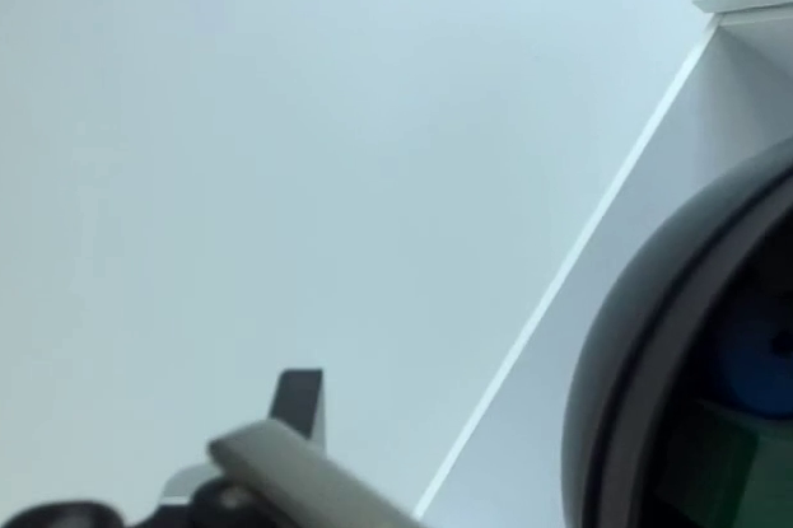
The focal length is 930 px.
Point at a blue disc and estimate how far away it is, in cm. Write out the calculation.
Position in the image: (774, 354)
Edges: (743, 409), (791, 316)
Span in pixels = sqrt((791 - 743)^2 + (409 - 316)^2) = 105 px
Physical span ≈ 2.5 cm
Depth = focal length * physical span / span in pixels = 930 * 2.5 / 105 = 22.1 cm
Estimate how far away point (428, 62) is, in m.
0.41
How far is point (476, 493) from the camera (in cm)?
38.5
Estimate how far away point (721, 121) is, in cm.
36.9
